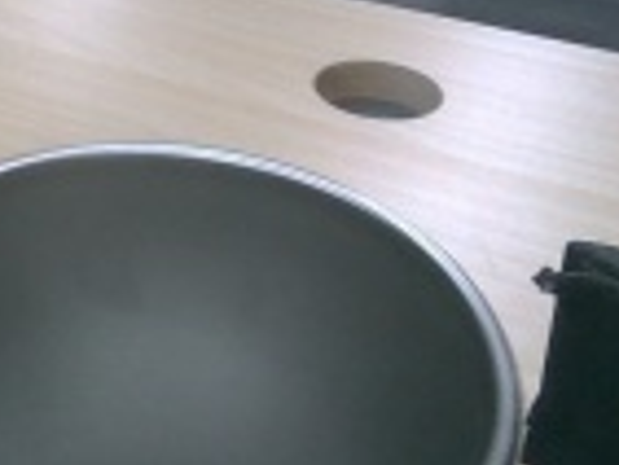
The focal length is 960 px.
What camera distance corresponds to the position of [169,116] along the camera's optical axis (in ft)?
1.180

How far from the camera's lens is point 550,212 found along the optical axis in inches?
13.46

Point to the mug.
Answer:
(155, 440)

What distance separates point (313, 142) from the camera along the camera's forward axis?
35.9cm

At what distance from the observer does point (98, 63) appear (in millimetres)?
388

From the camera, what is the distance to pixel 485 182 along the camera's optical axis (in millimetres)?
352

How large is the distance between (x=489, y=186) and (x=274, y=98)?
8.9 cm

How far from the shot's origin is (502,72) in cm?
42.4

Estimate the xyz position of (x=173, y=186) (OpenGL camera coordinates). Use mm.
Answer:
(-22, 7, -154)

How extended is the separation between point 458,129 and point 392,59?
2.29 inches

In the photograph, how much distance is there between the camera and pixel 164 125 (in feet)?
1.166

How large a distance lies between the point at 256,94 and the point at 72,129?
7.8 centimetres

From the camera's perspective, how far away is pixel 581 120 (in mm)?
396

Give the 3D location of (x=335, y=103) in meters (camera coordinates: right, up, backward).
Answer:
(0.009, 0.054, -0.412)
